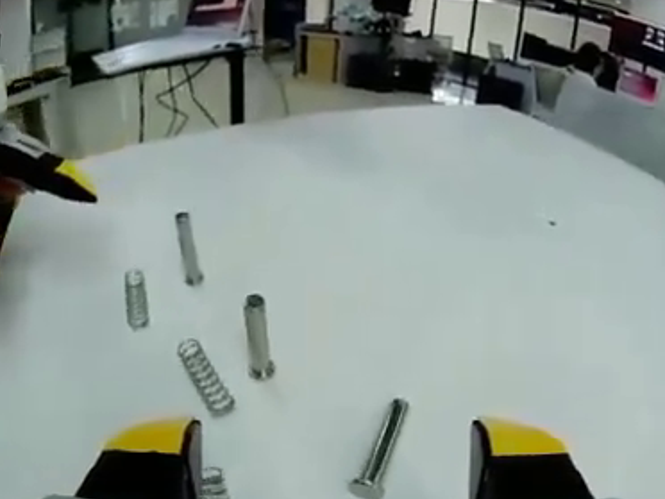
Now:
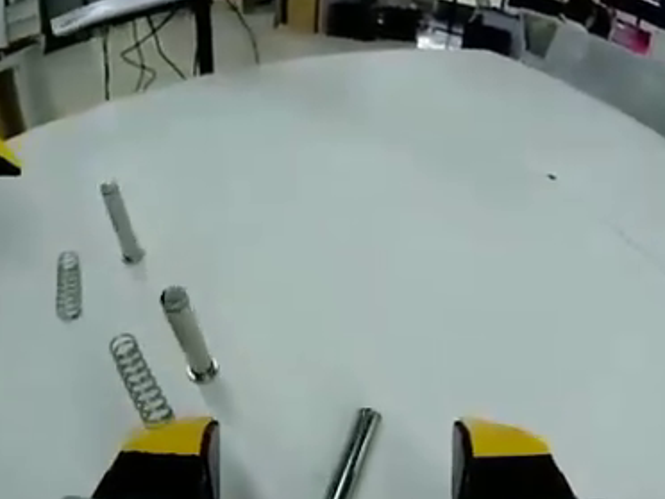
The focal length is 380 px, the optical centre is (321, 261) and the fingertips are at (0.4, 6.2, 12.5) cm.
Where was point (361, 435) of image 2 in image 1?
[393, 419]
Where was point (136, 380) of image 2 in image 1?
[202, 376]
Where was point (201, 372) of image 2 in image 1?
[260, 371]
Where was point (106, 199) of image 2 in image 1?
[179, 226]
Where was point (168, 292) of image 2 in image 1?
[248, 300]
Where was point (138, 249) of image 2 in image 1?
[198, 273]
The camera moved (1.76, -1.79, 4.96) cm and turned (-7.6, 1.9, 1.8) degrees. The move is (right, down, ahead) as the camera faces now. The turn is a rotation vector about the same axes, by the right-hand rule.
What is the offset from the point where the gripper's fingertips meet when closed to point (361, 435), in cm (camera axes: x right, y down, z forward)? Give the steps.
In image 1: (393, 419)
Lens distortion: noticeable, but triangulation still works here
Corrected for the turn = (393, 419) rotated by (7.6, -1.9, -1.8) degrees = (381, 360)
Disparity in y = 360 - 435 = -75 px
Pixels from centre = 360 - 261 = 99 px
Depth = (focal length × move down - pixels from centre × move ahead) / disparity = (380 × (-1.79) - 99 × 4.96) / (-75) = (-680.2 - 491.04) / (-75) = -1171.24 / (-75) = 15.6 cm
Right of the camera ≈ 1.8 cm
Down from the camera ≈ 7.7 cm
Offset = (right, down, depth) - fingertips = (1.8, 7.7, 15.6) - (0.4, 6.2, 12.5) = (1.4, 1.5, 3.1) cm
Between the fingers? no
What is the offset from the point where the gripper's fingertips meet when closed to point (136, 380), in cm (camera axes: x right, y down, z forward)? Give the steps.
In image 1: (202, 376)
Lens distortion: too large to triangulate
Depth ≈ 17.5 cm
Right of the camera ≈ -9.7 cm
Down from the camera ≈ 6.2 cm
Offset = (right, down, depth) - fingertips = (-9.7, 6.2, 17.5) - (0.4, 6.2, 12.5) = (-10.1, 0.0, 5.0) cm
Between the fingers? no
